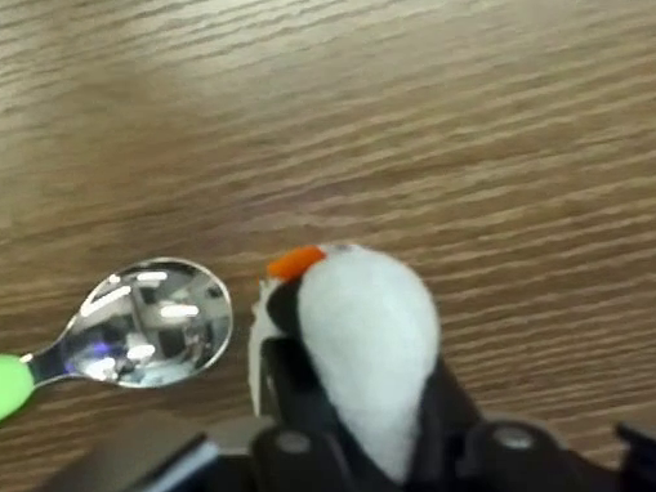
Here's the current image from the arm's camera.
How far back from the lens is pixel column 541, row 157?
About 240 mm
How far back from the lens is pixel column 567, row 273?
About 243 mm
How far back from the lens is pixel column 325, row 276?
About 153 mm
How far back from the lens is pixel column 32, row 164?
About 232 mm
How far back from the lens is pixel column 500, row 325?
About 242 mm
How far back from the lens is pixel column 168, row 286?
About 222 mm
